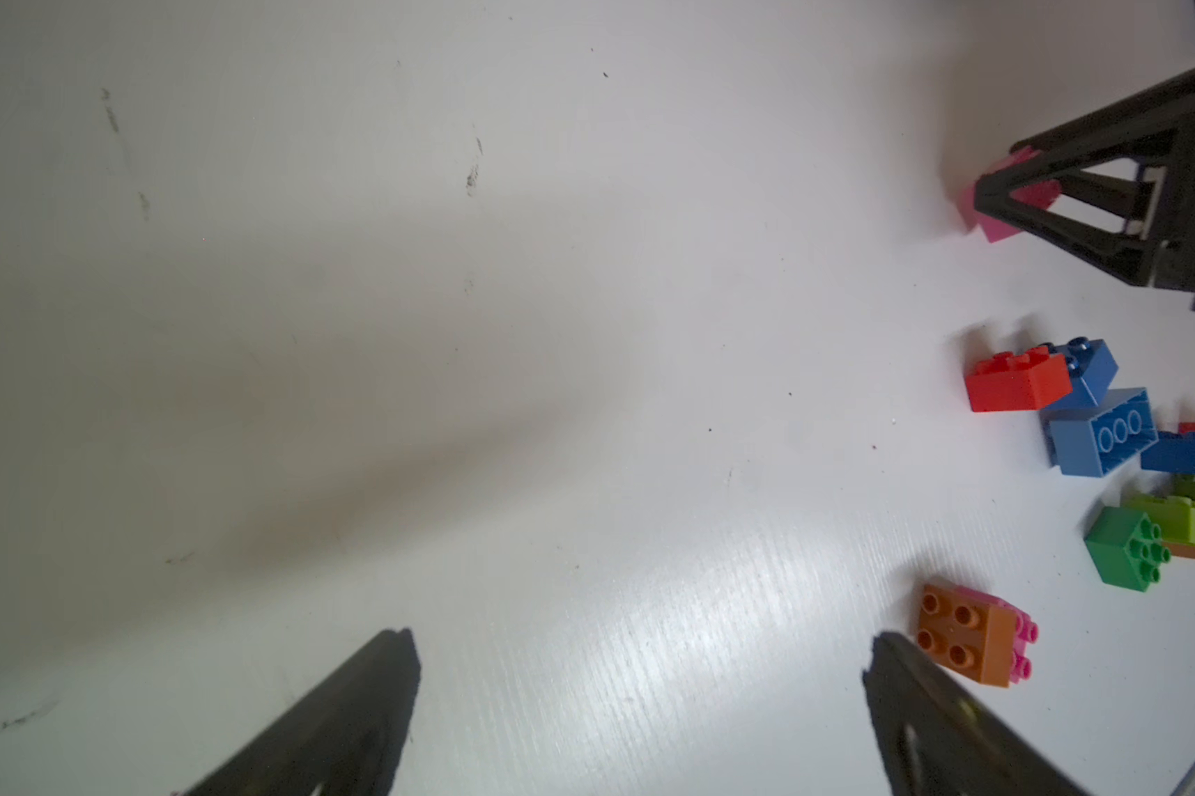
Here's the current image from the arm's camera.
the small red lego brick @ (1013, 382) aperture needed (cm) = 2.8
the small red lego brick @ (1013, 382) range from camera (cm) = 23.4
